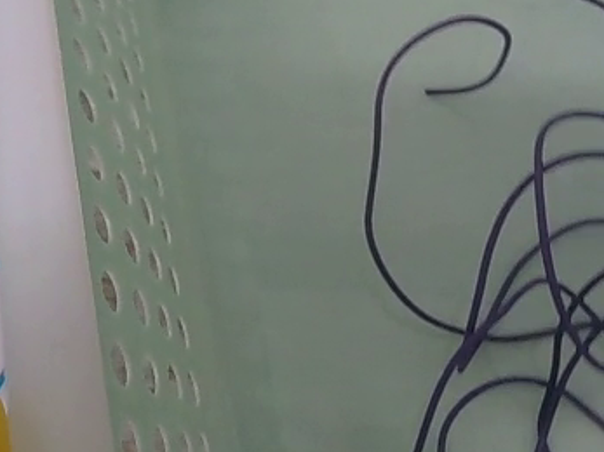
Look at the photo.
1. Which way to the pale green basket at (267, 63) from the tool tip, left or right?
left
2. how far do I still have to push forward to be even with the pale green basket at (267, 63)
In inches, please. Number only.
6.1
